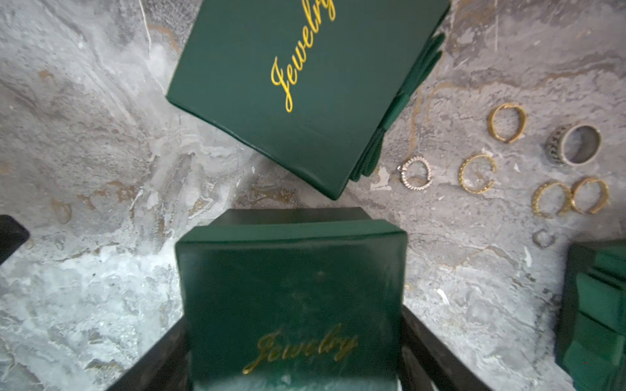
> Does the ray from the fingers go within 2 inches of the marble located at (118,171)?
no
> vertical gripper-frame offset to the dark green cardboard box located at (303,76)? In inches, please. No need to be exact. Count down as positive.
-3
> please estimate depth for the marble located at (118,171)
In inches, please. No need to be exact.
5
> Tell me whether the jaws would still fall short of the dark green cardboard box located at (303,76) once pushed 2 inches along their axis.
no
